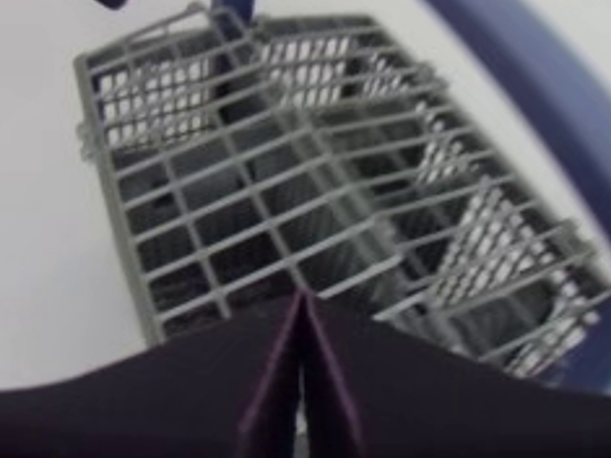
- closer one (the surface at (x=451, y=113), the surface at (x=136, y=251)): The surface at (x=136, y=251)
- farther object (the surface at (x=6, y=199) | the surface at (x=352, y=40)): The surface at (x=6, y=199)
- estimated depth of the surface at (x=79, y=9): 474 mm
